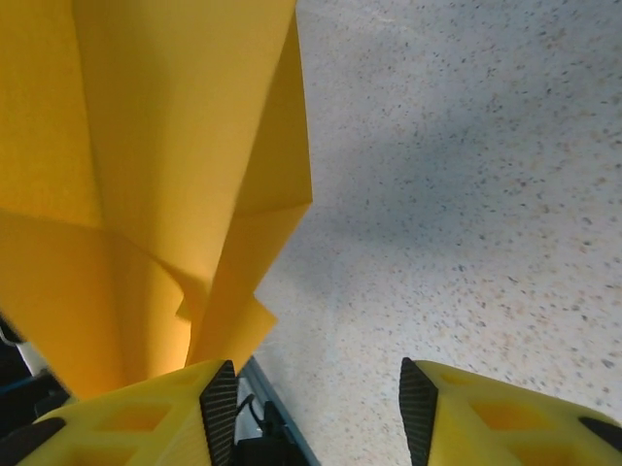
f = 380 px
(1) Camera distance of the spot at pixel <312, 40> (cm)? Tell me briefly.
Solution: Close to 53.9 centimetres.
(2) Which of the spot at pixel <381, 302> or the spot at pixel <585, 73> is the shorter distance from the camera? Tell me briefly.
Solution: The spot at pixel <585, 73> sits closer.
(3) The spot at pixel <306, 386> — depth (cm)? Tell me briefly.
Solution: Roughly 47.9 centimetres from the viewpoint.
